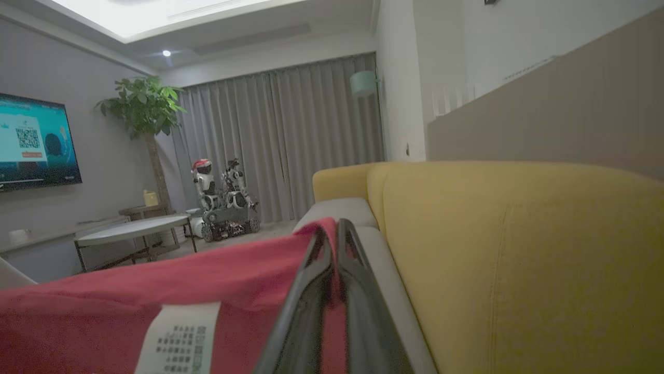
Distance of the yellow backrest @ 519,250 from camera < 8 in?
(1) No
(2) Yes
(1) No
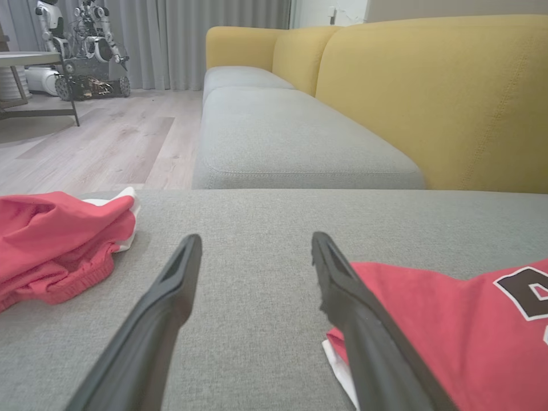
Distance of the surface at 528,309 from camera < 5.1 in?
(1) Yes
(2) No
(2) No
